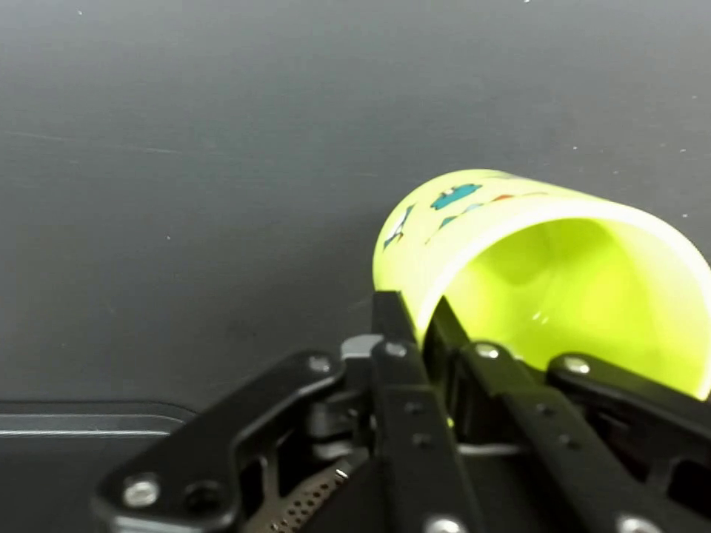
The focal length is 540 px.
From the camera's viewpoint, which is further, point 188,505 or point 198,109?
point 198,109

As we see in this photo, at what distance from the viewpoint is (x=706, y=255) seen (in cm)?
35.6

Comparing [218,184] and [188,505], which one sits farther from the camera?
[218,184]

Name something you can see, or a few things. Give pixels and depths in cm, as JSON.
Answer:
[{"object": "cup", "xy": [579, 289], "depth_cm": 21.9}]

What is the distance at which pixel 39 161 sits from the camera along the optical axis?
1.024 ft

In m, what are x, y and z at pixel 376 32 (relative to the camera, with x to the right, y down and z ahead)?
(0.011, -0.127, 0.297)

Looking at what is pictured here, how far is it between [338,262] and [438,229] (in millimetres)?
173

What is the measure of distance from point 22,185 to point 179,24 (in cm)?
13.7

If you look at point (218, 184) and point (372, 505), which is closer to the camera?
point (372, 505)

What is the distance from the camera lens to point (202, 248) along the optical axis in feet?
1.108

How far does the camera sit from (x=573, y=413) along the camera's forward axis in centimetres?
10.0

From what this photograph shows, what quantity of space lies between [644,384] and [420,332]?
55 mm

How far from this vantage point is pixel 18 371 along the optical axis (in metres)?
0.365

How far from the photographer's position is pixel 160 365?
0.368 m

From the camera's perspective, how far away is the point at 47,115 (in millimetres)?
303

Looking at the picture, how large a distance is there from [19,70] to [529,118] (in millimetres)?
290

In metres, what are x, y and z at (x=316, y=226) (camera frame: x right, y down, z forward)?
(-0.025, -0.025, 0.337)

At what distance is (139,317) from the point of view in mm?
354
